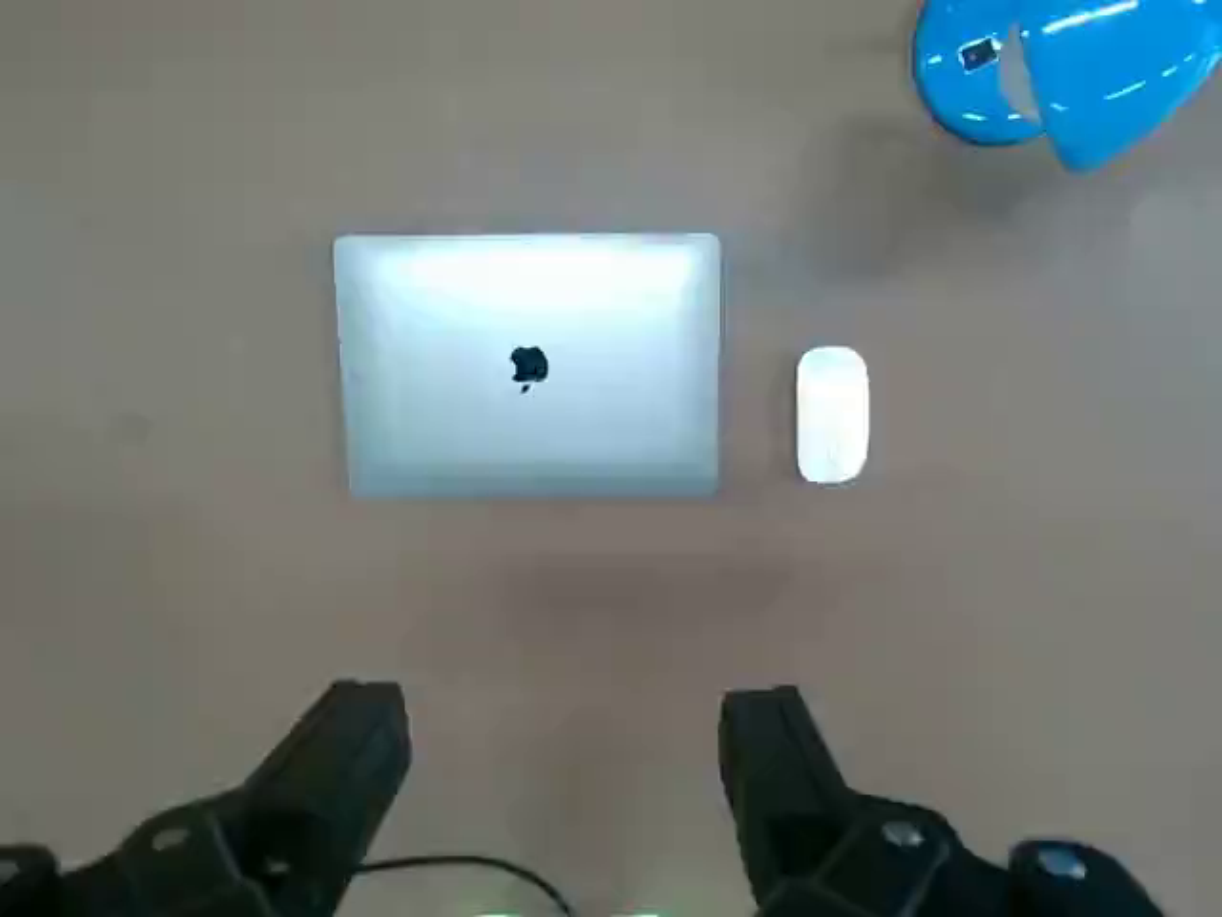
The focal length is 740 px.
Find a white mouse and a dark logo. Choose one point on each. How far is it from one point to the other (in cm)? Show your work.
White mouse: pixel (833, 381), depth ~ 59.9 cm
Dark logo: pixel (527, 358), depth ~ 59.4 cm
Gap across the image ~ 24.8 cm
Depth gap = 59.9 - 59.4 = 0.5 cm
Straight-line distance = sqrt(gap across the image**2 + depth gap**2) = sqrt(24.8**2 + 0.5**2) = 24.8 cm
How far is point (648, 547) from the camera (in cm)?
63.1
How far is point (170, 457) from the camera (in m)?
0.612
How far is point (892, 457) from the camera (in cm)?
62.1
